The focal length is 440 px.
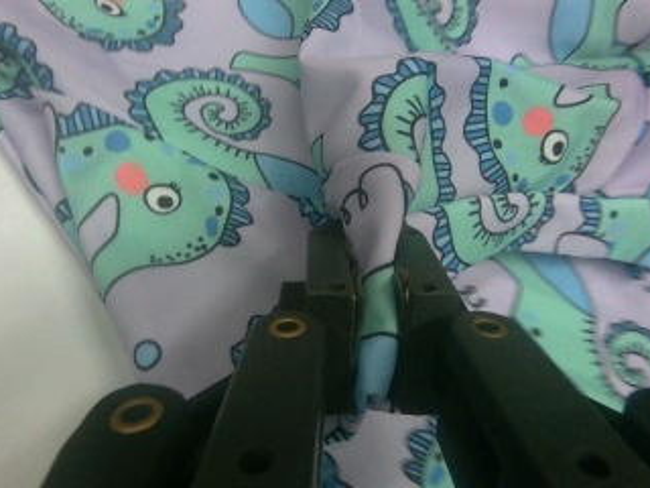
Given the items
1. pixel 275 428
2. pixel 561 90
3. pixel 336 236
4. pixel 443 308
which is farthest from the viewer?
pixel 561 90

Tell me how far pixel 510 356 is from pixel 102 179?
93 mm

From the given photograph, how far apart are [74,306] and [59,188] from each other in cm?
3.2

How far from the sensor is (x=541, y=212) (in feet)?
0.403

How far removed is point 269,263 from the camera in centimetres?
10.8

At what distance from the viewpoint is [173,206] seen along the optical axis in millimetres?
104

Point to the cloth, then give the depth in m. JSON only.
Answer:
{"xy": [368, 204], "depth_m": 0.094}

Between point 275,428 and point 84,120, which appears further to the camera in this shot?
point 84,120

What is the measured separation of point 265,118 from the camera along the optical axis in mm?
135

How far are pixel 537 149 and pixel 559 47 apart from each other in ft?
0.252

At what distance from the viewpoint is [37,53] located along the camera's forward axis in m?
0.115

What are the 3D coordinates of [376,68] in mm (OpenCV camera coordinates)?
(12, -40, 100)

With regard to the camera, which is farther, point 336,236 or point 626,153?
point 626,153

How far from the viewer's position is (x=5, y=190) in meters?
0.122

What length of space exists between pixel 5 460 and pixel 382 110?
111 millimetres

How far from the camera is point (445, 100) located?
0.358 feet

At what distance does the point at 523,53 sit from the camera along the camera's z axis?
0.172 m

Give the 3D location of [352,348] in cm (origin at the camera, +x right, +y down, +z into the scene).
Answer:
(0.5, 1.9, 8.0)
